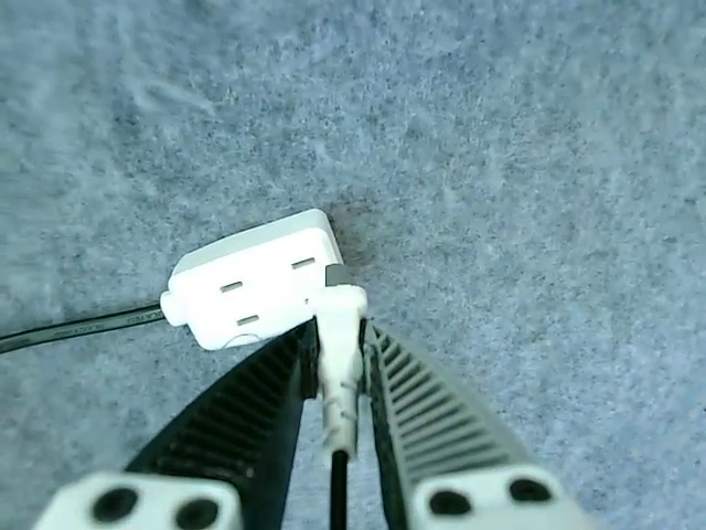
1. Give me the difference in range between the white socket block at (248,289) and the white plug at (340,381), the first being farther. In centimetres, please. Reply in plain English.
That's about 2.4 cm.
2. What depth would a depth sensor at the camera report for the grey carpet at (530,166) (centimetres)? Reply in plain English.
The camera is 15.6 cm from the grey carpet at (530,166).
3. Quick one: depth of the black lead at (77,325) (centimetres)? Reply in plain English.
The camera is 16.5 cm from the black lead at (77,325).
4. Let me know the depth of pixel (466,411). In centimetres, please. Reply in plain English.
That's 9.4 cm.
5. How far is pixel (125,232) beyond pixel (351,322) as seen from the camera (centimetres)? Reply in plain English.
2.8 cm more distance.
